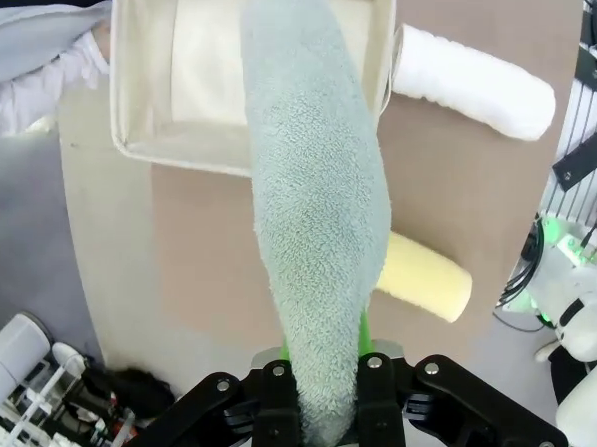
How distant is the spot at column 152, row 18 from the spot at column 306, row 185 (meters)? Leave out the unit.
0.387
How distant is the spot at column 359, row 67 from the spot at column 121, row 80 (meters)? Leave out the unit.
0.284
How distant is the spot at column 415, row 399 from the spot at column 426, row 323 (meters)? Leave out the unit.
0.536
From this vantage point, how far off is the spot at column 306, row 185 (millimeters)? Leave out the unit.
130
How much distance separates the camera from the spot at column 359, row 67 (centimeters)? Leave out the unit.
41.9
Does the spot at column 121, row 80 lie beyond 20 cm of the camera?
yes
